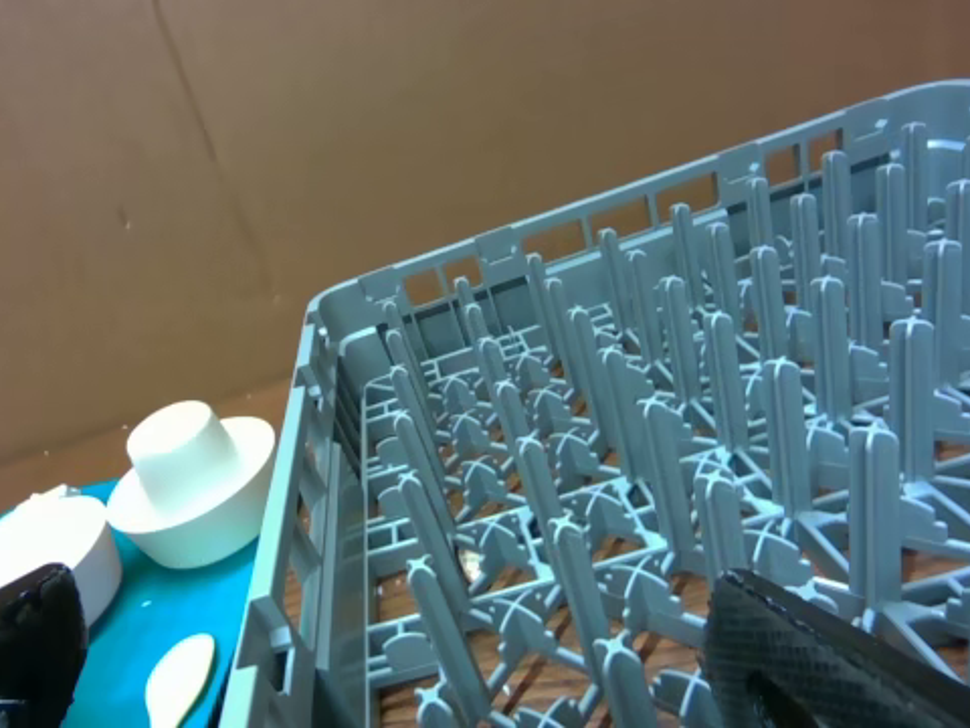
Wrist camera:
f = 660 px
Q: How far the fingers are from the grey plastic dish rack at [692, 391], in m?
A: Around 0.33 metres, I'd say.
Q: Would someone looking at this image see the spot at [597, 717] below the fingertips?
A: Yes.
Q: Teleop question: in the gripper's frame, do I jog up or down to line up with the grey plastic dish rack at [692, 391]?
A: The gripper should go down.
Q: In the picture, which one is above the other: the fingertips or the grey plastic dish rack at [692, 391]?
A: The grey plastic dish rack at [692, 391] appears above the fingertips in the picture.
